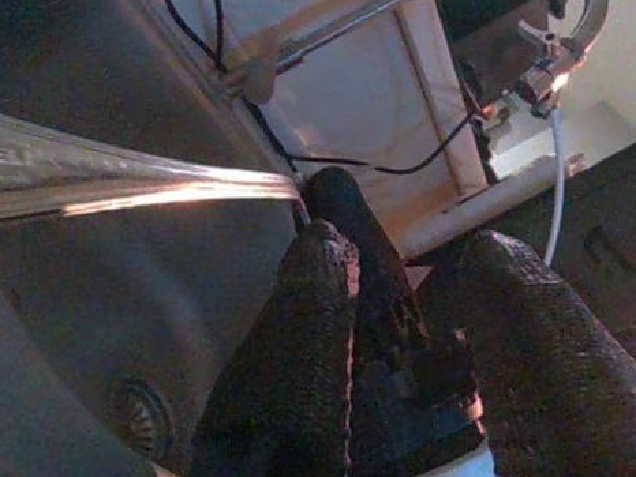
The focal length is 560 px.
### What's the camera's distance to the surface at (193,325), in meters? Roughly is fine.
Approximately 0.61 m.

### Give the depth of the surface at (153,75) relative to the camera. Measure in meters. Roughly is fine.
Roughly 0.45 m.

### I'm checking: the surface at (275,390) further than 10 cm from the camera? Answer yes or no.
No.

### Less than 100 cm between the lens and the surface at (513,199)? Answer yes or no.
Yes.

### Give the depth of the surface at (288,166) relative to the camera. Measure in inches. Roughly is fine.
It's roughly 26 in from the lens.

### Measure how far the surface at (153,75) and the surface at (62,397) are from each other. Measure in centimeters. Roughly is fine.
Somewhere around 35 cm.

